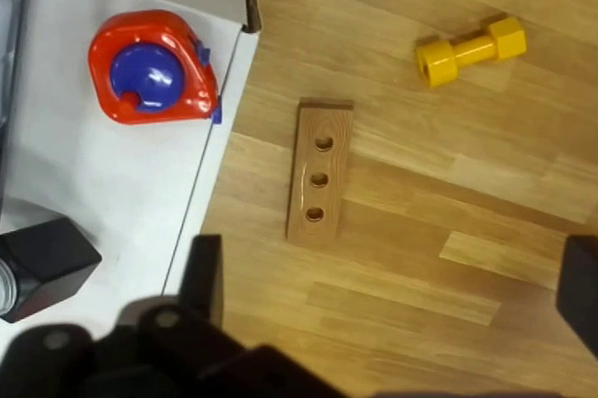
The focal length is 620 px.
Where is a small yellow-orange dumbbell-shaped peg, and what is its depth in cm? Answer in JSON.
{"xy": [503, 44], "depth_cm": 42.2}
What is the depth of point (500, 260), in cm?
54.2
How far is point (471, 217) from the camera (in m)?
0.519
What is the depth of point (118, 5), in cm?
31.3
